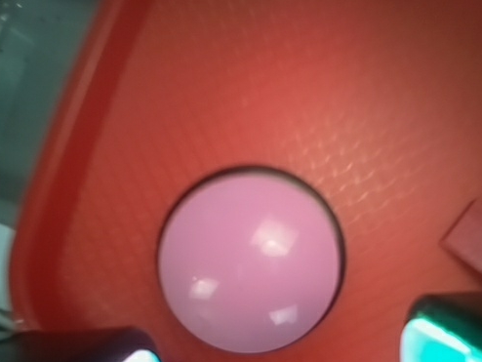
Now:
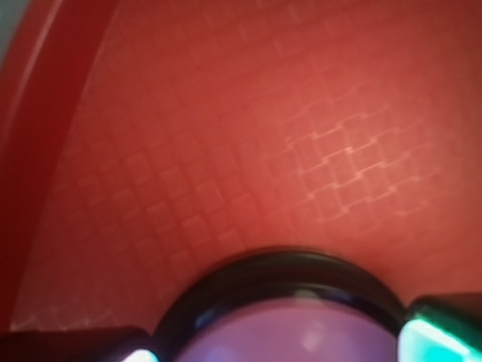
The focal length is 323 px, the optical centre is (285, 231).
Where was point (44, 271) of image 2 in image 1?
[92, 197]
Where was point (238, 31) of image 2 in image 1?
[215, 38]
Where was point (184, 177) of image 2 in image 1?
[184, 129]
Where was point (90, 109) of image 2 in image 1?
[123, 91]
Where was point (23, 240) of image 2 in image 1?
[80, 175]
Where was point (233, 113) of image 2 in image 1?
[214, 88]
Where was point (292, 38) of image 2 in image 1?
[248, 40]
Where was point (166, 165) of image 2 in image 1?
[172, 123]
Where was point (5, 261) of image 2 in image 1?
[68, 186]
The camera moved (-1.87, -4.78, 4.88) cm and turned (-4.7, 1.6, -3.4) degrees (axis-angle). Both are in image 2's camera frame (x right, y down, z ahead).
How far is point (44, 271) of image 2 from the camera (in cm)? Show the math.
Same point in image 1: (92, 197)
Lens distortion: too large to triangulate
Depth ~ 10.0 cm
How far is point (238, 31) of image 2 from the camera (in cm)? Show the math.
Same point in image 1: (215, 38)
Lens distortion: too large to triangulate
Depth ~ 9.7 cm
